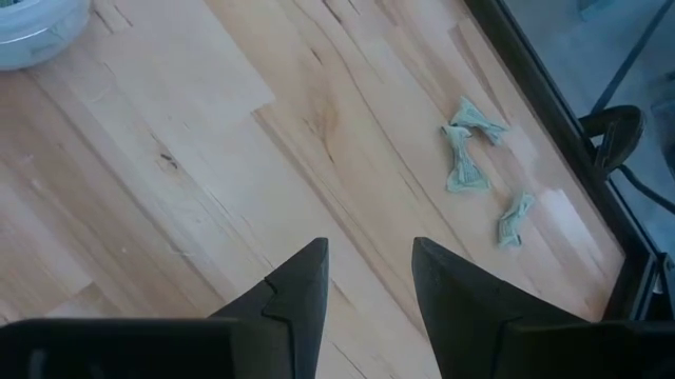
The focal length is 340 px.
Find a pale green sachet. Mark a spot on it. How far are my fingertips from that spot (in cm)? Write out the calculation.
Where the fingertips would meet: at (372, 249), depth ≈ 10.9 cm
Pale green sachet: at (467, 179), depth ≈ 26.1 cm
Ahead = object depth − fingertip depth = 26.1 − 10.9 = 15.2 cm
Right of the fingertips ≈ 8.8 cm
Down from the fingertips ≈ -2.8 cm
Total distance = √(ahead² + right² + down²) = √(15.2² + 8.8² + (-2.8)²) = 17.8 cm
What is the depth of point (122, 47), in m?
0.176
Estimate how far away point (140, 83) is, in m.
0.177
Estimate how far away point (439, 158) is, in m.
0.262
